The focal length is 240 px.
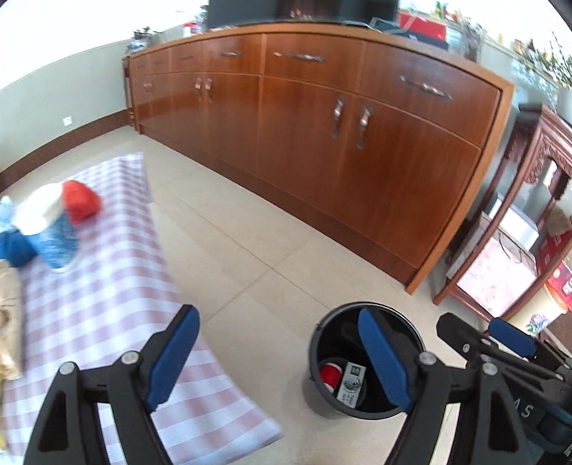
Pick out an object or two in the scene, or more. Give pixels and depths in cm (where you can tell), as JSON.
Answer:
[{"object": "blue rag", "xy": [6, 248]}, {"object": "blue-white cup", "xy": [51, 232]}, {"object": "black trash bin", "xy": [323, 395], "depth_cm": 32.3}, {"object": "long wooden sideboard", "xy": [323, 133], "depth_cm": 74.6}, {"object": "checked tablecloth", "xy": [97, 311], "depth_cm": 16.8}]

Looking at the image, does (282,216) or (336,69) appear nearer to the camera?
(336,69)

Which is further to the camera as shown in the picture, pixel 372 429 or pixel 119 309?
pixel 372 429

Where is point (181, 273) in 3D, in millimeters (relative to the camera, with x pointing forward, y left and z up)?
(761, 354, -135)

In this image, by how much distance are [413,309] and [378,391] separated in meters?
0.367

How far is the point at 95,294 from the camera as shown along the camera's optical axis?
18.0cm

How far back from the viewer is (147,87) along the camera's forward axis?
134.4 cm

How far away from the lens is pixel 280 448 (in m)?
0.403

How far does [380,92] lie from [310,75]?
0.778ft

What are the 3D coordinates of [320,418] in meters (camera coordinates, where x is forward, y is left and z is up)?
(0.469, -0.091, -0.459)

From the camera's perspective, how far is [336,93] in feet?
2.104

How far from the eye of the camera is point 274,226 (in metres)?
0.985

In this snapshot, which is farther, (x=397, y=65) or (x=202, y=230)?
(x=202, y=230)

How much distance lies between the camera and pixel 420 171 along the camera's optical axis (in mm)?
597

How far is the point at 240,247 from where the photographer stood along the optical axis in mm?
879

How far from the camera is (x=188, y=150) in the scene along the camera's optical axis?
1361mm

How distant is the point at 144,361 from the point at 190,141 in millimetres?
1452

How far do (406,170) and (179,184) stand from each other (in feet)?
3.468
